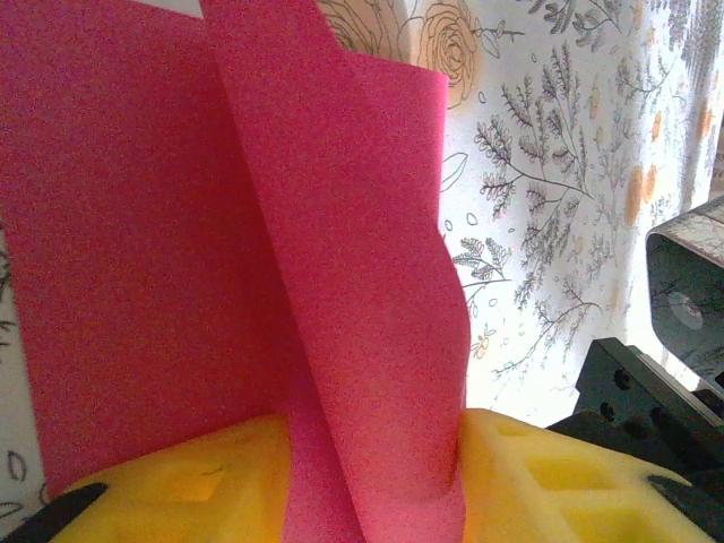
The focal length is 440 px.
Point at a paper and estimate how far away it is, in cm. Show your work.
Pixel: (166, 342)
Opposite edges: (14, 270), (454, 270)
Size in pixels = 454 - 14 = 440 px
True size ≈ 7.2 cm
Depth = focal length × true size / size in pixels = 440 × 7.2 / 440 = 7.2 cm
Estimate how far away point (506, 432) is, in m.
0.079
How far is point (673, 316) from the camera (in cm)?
11.3
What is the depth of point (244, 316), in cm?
8.2
